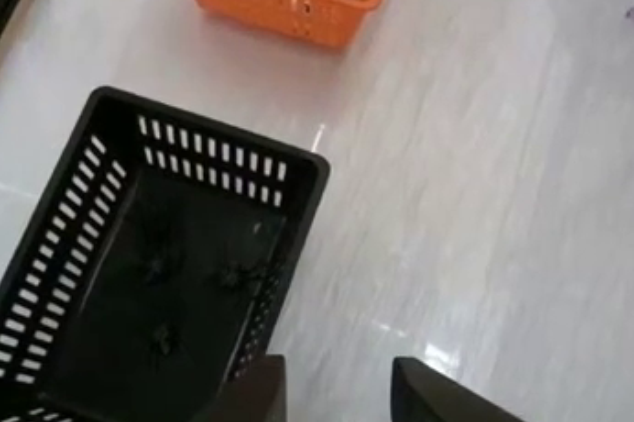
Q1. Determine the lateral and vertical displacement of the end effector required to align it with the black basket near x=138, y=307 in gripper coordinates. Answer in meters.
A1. Left 0.084 m, down 0.057 m

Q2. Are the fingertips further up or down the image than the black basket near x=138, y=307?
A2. Down

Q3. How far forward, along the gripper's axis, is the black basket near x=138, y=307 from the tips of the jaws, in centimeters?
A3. 17.4 cm

